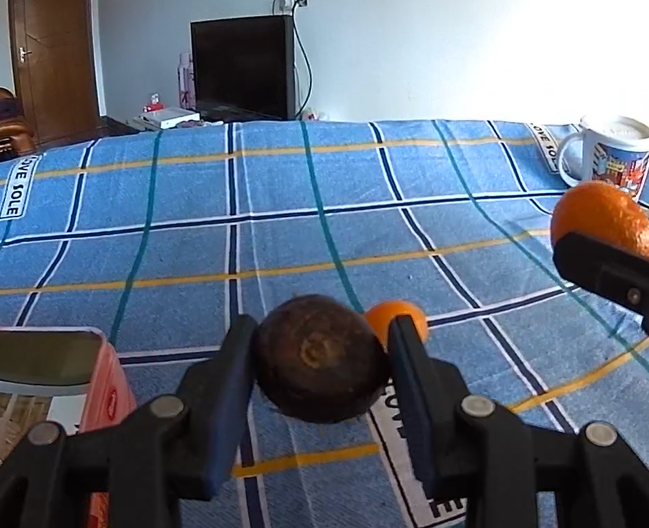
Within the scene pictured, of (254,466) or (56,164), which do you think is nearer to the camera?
(254,466)

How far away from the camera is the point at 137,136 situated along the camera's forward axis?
399mm

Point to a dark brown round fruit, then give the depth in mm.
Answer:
(317, 358), 107 mm

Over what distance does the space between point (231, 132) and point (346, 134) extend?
12.1 centimetres

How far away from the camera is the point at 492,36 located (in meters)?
1.075

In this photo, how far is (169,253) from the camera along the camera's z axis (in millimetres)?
322

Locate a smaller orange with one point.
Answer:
(393, 314)

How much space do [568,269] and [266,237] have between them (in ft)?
0.832

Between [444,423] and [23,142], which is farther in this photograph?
[23,142]

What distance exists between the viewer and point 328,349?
0.109 meters

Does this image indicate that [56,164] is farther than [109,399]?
Yes

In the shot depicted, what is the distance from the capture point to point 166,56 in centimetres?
249.1

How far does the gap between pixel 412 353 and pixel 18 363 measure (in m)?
0.207

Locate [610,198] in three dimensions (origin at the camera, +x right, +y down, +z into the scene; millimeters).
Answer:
(108, -22, 131)

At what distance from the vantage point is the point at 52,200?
34.7 cm

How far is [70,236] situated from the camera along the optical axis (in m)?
0.330

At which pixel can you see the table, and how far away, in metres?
[264,189], 0.385 metres

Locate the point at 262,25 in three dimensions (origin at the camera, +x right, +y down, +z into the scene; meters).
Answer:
(-0.253, -0.953, 1.485)

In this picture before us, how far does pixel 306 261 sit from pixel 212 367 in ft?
0.732

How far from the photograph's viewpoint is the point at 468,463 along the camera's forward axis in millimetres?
70
